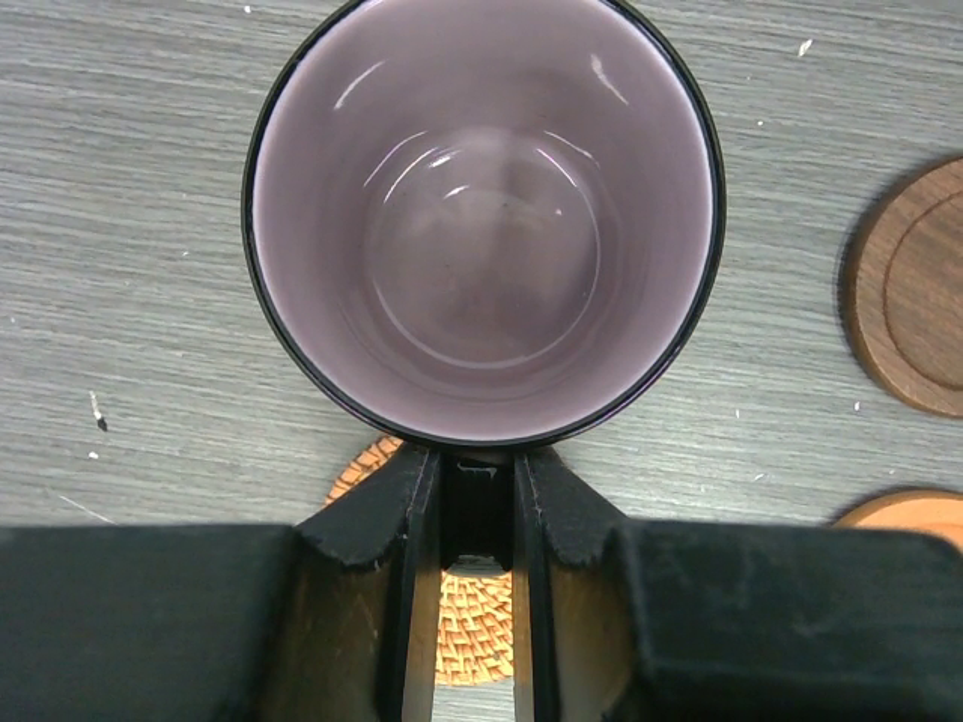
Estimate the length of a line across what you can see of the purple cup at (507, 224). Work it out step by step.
True size ≈ 8.6 cm
Edges: (243, 224), (723, 224)
Size in pixels = 723 − 243 = 480 px
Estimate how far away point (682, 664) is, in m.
0.030
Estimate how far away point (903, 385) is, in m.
0.199
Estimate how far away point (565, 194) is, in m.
0.140
